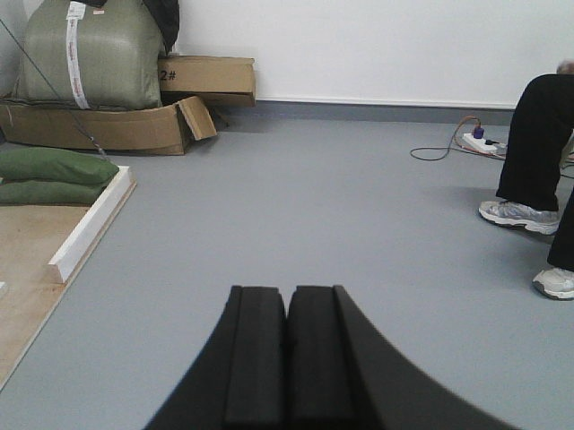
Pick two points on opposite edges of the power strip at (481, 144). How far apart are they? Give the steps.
Actual span ≈ 18.8 cm
Opposite edges: (462, 137), (496, 151)
Span in the image = sqrt((496 - 462)^2 + (151 - 137)^2) = 37 px
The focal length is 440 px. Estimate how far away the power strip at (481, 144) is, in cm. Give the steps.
Distance = focal length * actual span / span in the image = 440 * 18.8 / 37 = 223.6 cm
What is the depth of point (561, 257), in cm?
141.3
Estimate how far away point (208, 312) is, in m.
1.348
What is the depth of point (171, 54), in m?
2.512
